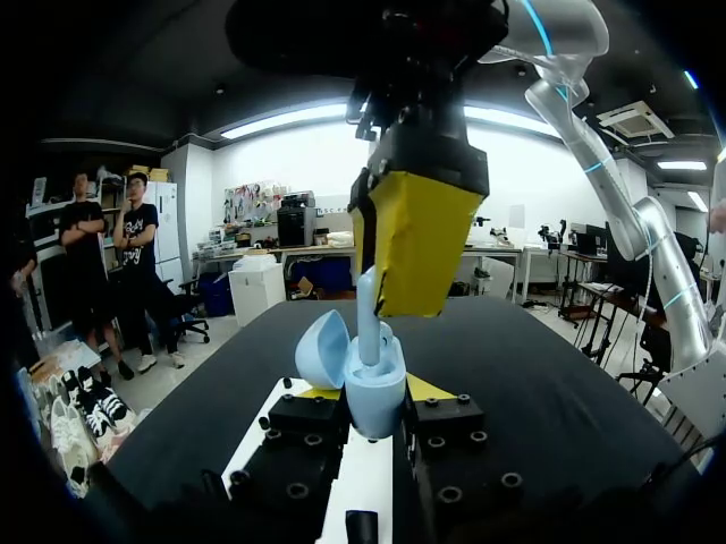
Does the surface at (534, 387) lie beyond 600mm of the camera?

No

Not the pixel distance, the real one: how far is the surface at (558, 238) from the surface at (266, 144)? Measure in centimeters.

About 420.1cm

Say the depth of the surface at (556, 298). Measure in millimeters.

About 2736mm

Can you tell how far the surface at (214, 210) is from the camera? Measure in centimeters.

About 305.1cm

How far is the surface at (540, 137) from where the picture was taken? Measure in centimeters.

About 255.3cm

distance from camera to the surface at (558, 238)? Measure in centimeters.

About 229.5cm

